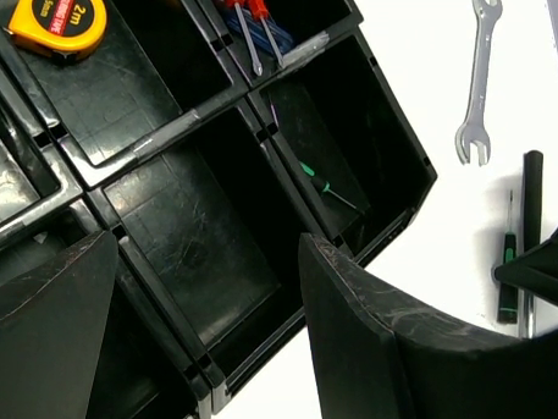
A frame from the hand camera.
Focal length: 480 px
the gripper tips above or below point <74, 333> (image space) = above
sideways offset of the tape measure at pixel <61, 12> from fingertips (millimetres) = left: 103
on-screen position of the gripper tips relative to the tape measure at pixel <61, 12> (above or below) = below
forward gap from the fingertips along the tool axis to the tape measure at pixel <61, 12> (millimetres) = 208
